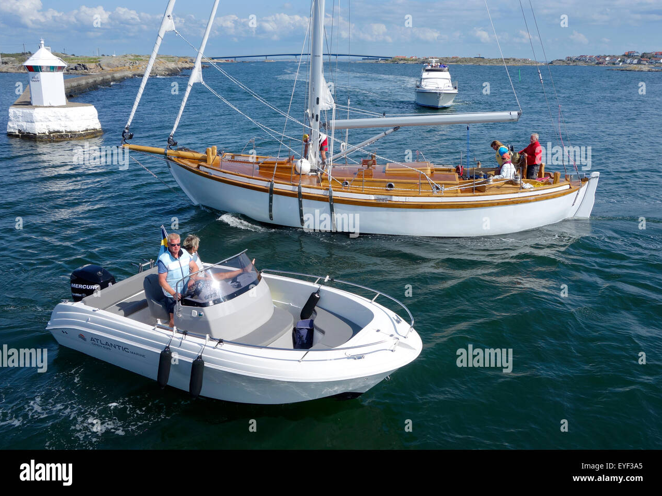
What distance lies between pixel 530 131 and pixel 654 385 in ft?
99.7

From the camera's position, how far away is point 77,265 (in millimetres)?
13785

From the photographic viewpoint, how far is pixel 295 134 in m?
31.9

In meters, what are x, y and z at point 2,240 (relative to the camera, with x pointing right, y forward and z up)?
(-10.04, 15.22, 0.21)

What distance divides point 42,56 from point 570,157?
34.3 metres

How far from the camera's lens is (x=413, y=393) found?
28.9 feet

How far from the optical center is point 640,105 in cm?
5082

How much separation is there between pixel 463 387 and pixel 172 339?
5101mm

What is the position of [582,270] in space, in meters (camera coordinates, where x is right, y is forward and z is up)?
(6.96, 13.76, -0.63)

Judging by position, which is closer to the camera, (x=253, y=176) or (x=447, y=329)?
(x=447, y=329)

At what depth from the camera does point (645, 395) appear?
341 inches

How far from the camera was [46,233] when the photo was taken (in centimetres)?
1607

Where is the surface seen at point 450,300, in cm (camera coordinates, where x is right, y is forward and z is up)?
(291, 1210, -128)

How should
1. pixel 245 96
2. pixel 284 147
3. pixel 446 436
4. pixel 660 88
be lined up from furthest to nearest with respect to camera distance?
pixel 660 88 > pixel 245 96 > pixel 284 147 > pixel 446 436

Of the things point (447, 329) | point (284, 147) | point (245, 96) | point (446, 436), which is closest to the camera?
point (446, 436)

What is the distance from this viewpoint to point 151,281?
892 cm

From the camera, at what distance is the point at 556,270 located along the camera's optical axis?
13.8m

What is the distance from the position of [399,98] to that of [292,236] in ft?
143

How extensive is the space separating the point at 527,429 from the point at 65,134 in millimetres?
33636

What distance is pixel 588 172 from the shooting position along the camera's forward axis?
2362 centimetres

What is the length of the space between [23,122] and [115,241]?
22088 mm

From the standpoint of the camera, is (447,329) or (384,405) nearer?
(384,405)

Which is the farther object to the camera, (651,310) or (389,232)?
(389,232)
